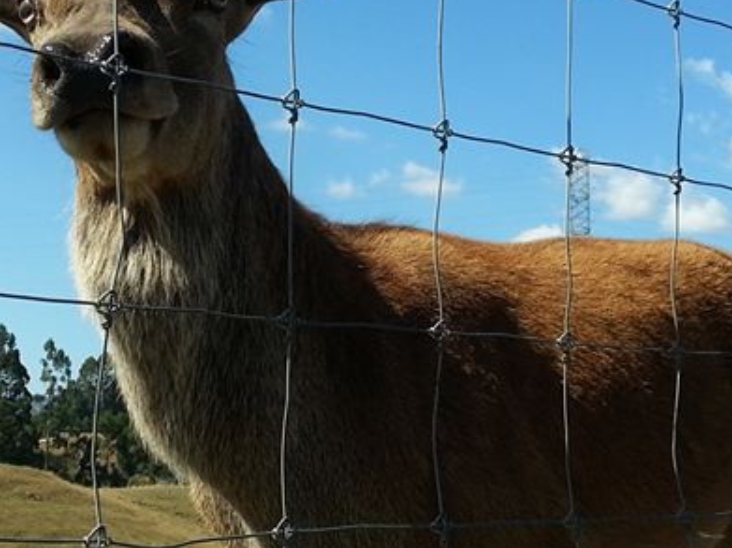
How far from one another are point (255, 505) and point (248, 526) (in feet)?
0.37

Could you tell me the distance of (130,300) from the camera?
3.76 metres

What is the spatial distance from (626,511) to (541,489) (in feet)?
1.67

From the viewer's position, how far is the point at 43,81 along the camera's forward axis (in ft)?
10.9

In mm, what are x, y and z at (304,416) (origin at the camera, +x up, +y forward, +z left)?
(-358, 3875, 154)

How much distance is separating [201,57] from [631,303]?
198cm

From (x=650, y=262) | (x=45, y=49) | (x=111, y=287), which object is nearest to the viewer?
(x=45, y=49)

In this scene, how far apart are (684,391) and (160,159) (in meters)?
2.20

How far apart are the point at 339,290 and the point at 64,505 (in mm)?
11104

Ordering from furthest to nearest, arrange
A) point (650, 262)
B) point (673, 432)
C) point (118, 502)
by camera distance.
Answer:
point (118, 502), point (650, 262), point (673, 432)

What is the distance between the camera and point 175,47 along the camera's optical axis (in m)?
3.65

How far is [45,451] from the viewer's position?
12.1 ft

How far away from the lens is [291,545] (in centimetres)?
372

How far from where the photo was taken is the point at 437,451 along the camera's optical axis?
3949 millimetres

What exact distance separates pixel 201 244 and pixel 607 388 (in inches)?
60.6

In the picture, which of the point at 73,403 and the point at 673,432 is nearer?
the point at 73,403

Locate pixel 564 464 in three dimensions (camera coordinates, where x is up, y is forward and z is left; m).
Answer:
(-0.56, 4.46, -0.58)

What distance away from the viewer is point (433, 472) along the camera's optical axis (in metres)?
4.09

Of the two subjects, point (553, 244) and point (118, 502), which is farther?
point (118, 502)

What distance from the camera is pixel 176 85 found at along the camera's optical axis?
11.8 ft

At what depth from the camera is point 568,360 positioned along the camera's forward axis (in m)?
4.48

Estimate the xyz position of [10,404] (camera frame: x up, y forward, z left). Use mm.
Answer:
(-305, 3629, 829)

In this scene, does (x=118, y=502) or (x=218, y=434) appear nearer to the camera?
(x=218, y=434)
